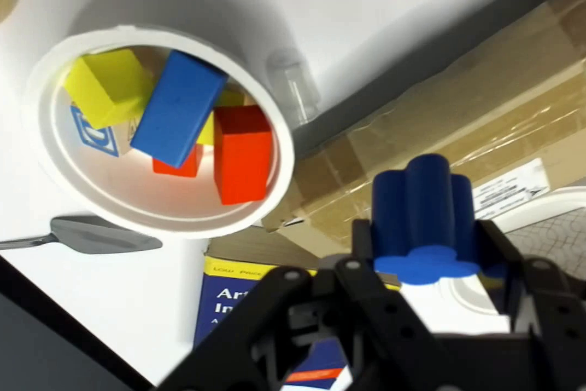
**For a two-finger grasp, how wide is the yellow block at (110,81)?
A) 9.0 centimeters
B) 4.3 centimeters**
B

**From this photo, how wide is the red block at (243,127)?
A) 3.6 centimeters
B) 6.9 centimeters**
A

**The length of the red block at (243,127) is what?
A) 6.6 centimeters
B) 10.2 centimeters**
A

